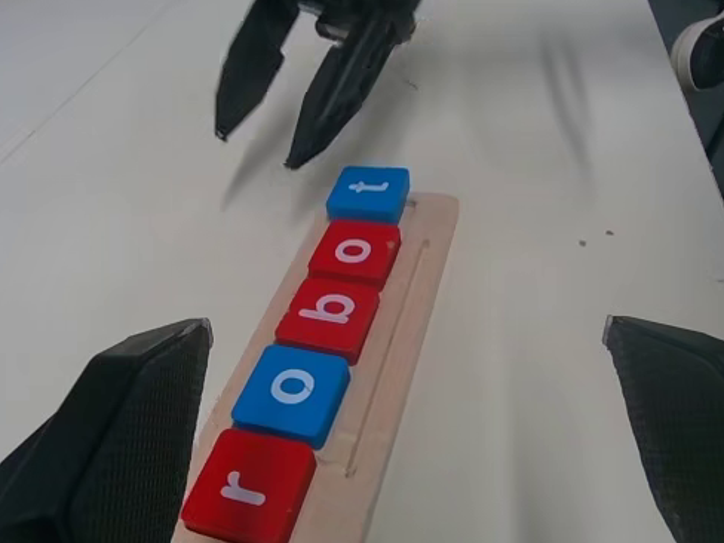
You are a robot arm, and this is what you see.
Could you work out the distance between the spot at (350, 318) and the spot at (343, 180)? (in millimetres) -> Approximately 82 millimetres.
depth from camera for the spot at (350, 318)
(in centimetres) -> Approximately 21.0 centimetres.
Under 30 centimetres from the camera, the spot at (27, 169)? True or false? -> False.
